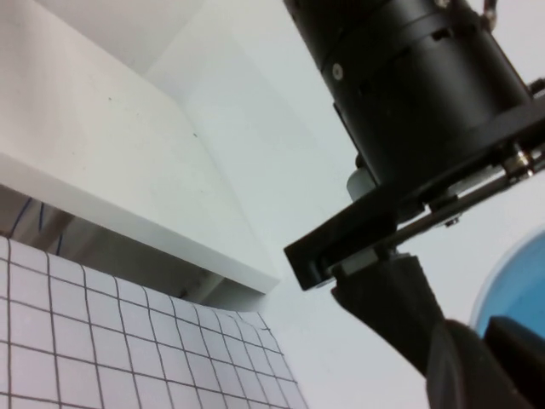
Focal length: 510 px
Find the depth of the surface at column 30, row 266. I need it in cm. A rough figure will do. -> 51 cm
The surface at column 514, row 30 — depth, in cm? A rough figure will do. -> 66 cm
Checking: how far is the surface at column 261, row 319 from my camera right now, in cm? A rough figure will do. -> 78 cm
